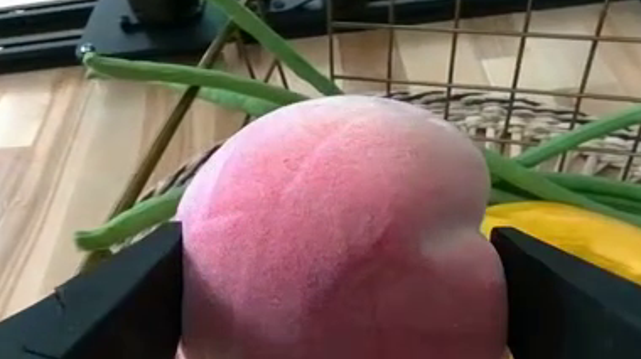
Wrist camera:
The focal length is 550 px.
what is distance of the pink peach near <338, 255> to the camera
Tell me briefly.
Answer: Looks like 8.3 cm.
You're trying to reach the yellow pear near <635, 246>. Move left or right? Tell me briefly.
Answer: From what I can see, right.
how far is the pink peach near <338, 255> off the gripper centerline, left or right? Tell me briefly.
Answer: Looks like 0.4 cm left.
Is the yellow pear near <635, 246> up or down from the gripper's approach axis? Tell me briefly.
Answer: It's down.
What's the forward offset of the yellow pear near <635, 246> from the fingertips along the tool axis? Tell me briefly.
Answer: About 8.8 cm.
